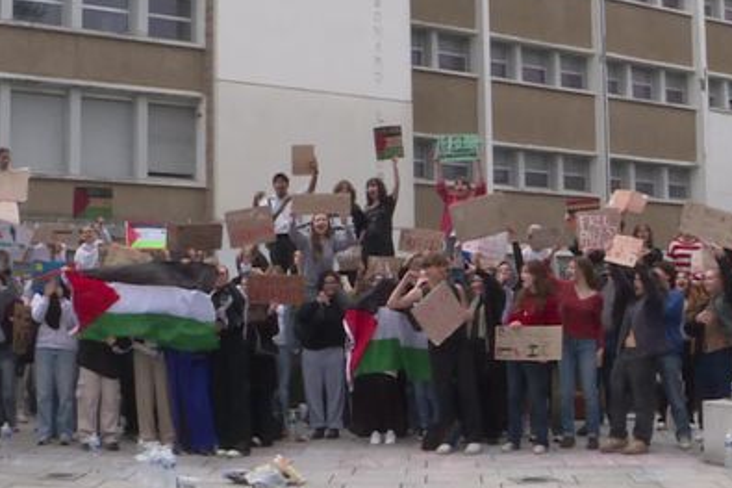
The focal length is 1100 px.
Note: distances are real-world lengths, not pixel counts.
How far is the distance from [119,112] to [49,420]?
15.5 metres

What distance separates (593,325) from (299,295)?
3.14m

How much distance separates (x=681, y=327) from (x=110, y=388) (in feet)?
19.9

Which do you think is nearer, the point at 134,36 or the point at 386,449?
the point at 386,449

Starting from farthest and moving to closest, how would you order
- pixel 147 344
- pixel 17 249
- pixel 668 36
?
pixel 668 36 > pixel 17 249 > pixel 147 344

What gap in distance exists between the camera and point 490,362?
12.2 metres

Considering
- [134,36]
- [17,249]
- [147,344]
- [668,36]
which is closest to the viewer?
[147,344]

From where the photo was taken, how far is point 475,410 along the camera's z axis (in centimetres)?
1171

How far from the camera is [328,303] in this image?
12.5 m

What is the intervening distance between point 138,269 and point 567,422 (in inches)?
191

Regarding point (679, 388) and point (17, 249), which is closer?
point (679, 388)

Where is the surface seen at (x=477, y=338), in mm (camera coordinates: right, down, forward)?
(1189, 1014, 11869)

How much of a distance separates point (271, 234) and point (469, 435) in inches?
123

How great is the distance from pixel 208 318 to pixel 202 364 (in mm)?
522

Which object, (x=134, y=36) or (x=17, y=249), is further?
(x=134, y=36)

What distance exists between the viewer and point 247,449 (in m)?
11.6

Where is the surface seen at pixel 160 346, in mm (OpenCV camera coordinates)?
(-2154, 1068, 11415)

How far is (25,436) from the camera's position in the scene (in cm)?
1259

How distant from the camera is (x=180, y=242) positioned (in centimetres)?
1221

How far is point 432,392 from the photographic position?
12159mm

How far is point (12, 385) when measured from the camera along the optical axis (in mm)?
12580

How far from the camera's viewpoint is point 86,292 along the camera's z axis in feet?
37.5

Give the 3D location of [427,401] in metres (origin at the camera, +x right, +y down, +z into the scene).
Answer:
(0.68, 1.76, 12.32)
